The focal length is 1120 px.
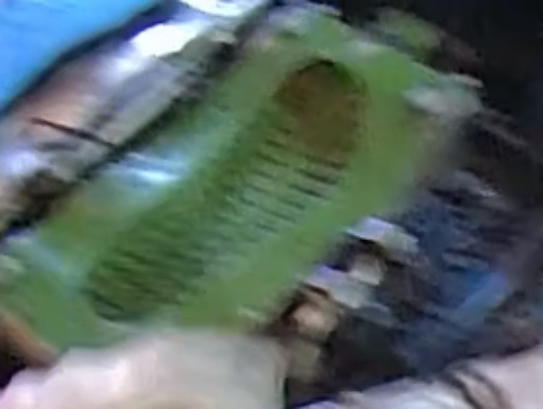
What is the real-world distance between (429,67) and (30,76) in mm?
301

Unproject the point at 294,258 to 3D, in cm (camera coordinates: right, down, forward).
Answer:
(1.6, 3.6, 76.6)

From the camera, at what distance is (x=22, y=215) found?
0.77 meters

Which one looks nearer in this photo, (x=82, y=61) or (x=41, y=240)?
(x=41, y=240)

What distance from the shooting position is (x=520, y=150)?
0.95 meters

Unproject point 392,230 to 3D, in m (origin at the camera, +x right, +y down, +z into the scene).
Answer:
(0.079, 0.017, 0.741)

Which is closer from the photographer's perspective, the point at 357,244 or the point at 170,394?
the point at 170,394

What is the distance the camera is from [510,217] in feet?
3.14

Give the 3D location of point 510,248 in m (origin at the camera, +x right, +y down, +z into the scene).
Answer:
(0.198, 0.036, 0.948)

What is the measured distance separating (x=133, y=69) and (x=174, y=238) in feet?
0.47

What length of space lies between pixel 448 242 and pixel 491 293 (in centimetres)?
8.1

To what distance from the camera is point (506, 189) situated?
0.96 metres

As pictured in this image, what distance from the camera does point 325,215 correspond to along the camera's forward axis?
2.656 feet

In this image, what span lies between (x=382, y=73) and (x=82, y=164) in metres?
0.24

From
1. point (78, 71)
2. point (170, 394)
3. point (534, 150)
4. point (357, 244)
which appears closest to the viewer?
point (170, 394)

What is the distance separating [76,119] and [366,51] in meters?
0.23

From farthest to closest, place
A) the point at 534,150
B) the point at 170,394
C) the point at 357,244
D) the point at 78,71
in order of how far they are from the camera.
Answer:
the point at 534,150 → the point at 78,71 → the point at 357,244 → the point at 170,394

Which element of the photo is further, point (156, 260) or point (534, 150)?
point (534, 150)

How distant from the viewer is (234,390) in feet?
1.74

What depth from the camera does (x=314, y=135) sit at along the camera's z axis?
85.0cm

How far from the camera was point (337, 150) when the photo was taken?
843 mm

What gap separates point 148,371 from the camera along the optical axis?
0.53 meters

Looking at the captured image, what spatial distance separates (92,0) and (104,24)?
2.2cm
